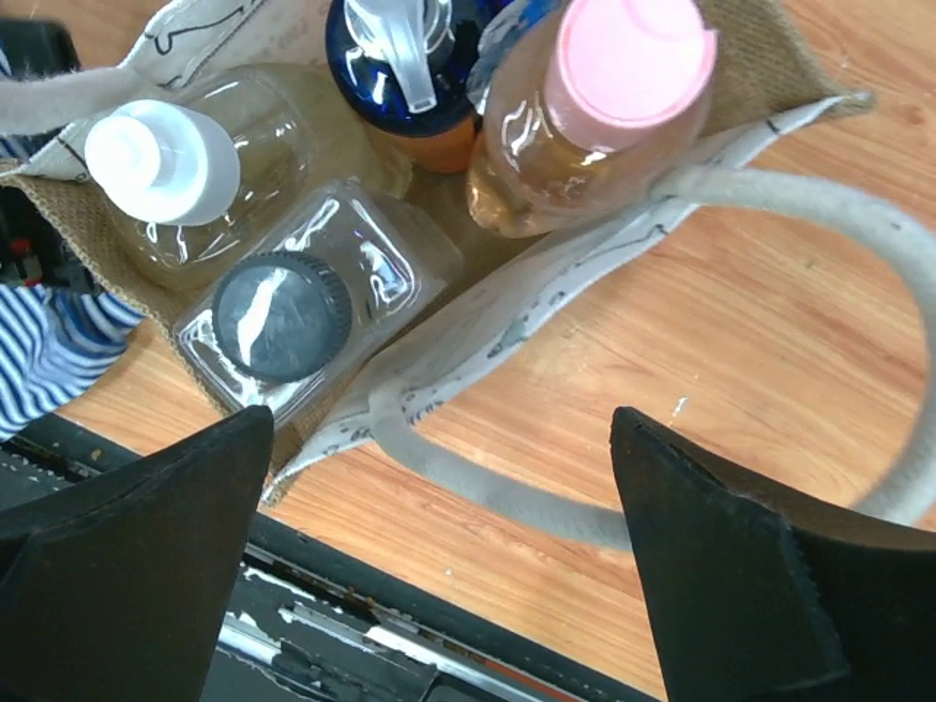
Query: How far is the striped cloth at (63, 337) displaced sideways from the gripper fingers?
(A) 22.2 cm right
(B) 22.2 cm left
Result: B
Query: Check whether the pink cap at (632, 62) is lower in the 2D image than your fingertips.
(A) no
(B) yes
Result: A
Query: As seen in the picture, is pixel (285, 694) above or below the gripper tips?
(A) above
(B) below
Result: B
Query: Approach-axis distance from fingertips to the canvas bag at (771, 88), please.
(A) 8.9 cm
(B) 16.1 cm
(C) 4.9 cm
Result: A
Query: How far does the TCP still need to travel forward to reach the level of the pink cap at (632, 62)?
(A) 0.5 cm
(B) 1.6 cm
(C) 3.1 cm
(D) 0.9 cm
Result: C
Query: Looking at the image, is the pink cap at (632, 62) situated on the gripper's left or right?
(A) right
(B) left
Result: A
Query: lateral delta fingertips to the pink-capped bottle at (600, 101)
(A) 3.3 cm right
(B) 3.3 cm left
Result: A
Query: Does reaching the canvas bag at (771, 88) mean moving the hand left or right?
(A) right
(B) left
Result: A
